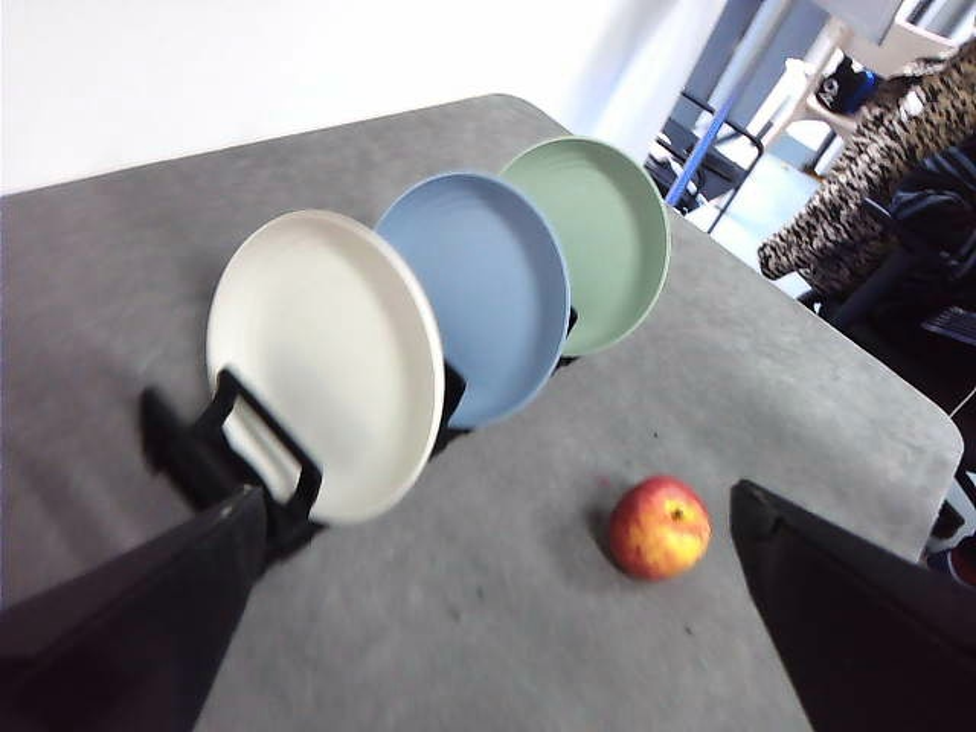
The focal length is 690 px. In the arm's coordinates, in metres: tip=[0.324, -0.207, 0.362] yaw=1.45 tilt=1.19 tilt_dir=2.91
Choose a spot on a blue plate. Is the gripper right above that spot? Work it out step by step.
Blue plate: pixel (481, 292)
Going straight down, the gripper lands: below the image
Gap right in the image ≈ 0.047 m
Gap up in the image ≈ 0.374 m
Image right, in the arm's axes = (cos(yaw), sin(yaw)) = (cos(1.45), sin(1.45)) = (0.121, 0.993)
Image up, in the arm's axes = (-sin(yaw), cos(yaw)) = (-0.993, 0.121)
Move = gap right × image right + gap up × image up = 0.047 × (0.121, 0.993) + 0.374 × (-0.993, 0.121) = (-0.366, 0.092) m
Goal = tip + move = (0.324, -0.207) + (-0.366, 0.092) = (-0.042, -0.115) m
Distance to move = √((-0.366)² + 0.092²) = 0.377 m
Lined up (within 0.02 m)? 0.377 ≥ 0.02, so no
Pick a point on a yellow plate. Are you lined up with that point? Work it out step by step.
Yellow plate: pixel (322, 365)
Going straight down, the gripper lands: below the image
Gap right in the image ≈ -0.061 m
Gap up in the image ≈ 0.280 m
Image right, in the arm's axes = (cos(yaw), sin(yaw)) = (cos(1.45), sin(1.45)) = (0.121, 0.993)
Image up, in the arm's axes = (-sin(yaw), cos(yaw)) = (-0.993, 0.121)
Move = gap right × image right + gap up × image up = -0.061 × (0.121, 0.993) + 0.280 × (-0.993, 0.121) = (-0.285, -0.027) m
Goal = tip + move = (0.324, -0.207) + (-0.285, -0.027) = (0.039, -0.234) m
Distance to move = √((-0.285)² + (-0.027)²) = 0.286 m
Lined up (within 0.02 m)? 0.286 ≥ 0.02, so no
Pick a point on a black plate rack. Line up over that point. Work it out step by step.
Black plate rack: pixel (246, 459)
Going straight down, the gripper lands: below the image
Gap right in the image ≈ -0.100 m
Gap up in the image ≈ 0.234 m
Image right, in the arm's axes = (cos(yaw), sin(yaw)) = (cos(1.45), sin(1.45)) = (0.121, 0.993)
Image up, in the arm's axes = (-sin(yaw), cos(yaw)) = (-0.993, 0.121)
Move = gap right × image right + gap up × image up = -0.100 × (0.121, 0.993) + 0.234 × (-0.993, 0.121) = (-0.244, -0.071) m
Goal = tip + move = (0.324, -0.207) + (-0.244, -0.071) = (0.080, -0.278) m
Distance to move = √((-0.244)² + (-0.071)²) = 0.254 m
Lined up before moving (within 0.02 m)? 0.254 ≥ 0.02, so no
